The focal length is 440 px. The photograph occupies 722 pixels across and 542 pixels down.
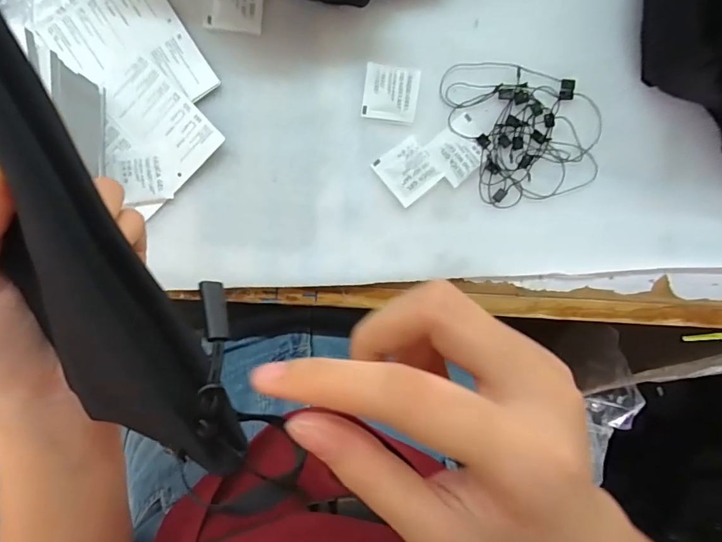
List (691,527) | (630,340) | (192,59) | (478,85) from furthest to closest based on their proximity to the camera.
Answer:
(691,527) > (630,340) > (478,85) > (192,59)

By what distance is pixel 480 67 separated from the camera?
1.144ft

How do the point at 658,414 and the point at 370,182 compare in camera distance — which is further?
the point at 658,414

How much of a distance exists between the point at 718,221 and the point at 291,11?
36.8 cm

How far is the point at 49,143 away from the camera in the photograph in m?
0.12

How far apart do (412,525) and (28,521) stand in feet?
0.67

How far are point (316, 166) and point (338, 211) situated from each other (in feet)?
0.12

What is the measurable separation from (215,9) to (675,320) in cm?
43.4

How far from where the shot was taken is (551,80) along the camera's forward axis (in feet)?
1.17

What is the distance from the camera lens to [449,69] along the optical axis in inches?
13.55

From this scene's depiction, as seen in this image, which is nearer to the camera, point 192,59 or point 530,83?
point 192,59

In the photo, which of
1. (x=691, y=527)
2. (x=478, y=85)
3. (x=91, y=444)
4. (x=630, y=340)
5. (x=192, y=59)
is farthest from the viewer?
(x=691, y=527)

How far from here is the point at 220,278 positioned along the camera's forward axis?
0.33 meters

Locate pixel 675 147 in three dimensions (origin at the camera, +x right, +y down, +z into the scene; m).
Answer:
(0.245, -0.097, 0.371)

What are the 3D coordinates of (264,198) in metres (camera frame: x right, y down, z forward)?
(-0.074, -0.055, 0.331)

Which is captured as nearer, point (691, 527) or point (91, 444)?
point (91, 444)

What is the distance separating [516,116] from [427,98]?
0.230 ft

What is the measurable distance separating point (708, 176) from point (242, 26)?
0.38m

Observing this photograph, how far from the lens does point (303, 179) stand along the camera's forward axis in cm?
33.5

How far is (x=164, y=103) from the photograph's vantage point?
0.31m

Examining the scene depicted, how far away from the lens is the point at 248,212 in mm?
330

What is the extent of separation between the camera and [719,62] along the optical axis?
0.33 meters

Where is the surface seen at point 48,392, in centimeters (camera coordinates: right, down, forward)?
(-13.8, 5.4, 18.5)
